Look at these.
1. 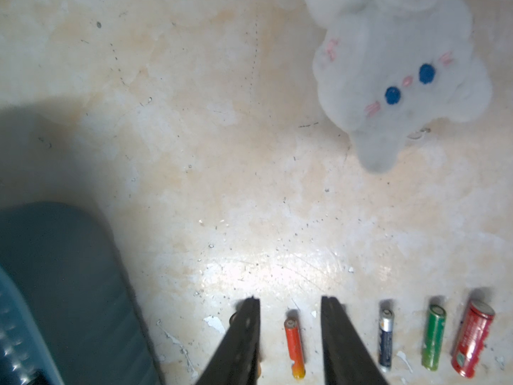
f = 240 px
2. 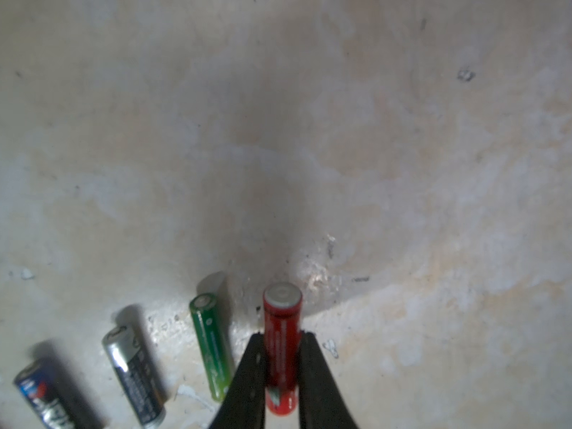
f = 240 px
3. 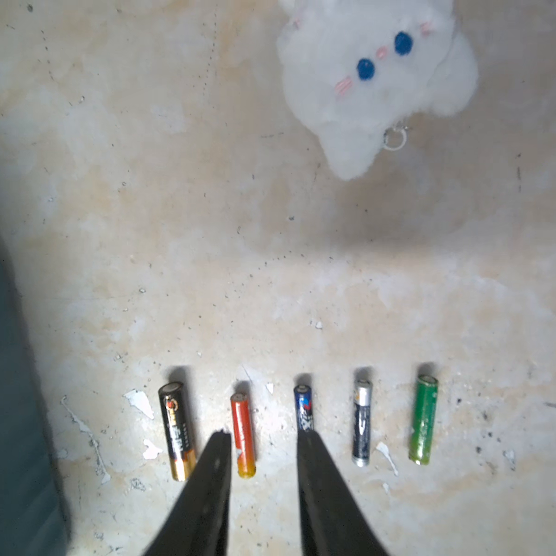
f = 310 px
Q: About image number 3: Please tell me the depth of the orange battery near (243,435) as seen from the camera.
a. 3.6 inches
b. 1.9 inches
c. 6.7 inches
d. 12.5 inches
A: c.
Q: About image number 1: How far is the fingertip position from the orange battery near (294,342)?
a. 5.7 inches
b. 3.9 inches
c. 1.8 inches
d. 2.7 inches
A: b.
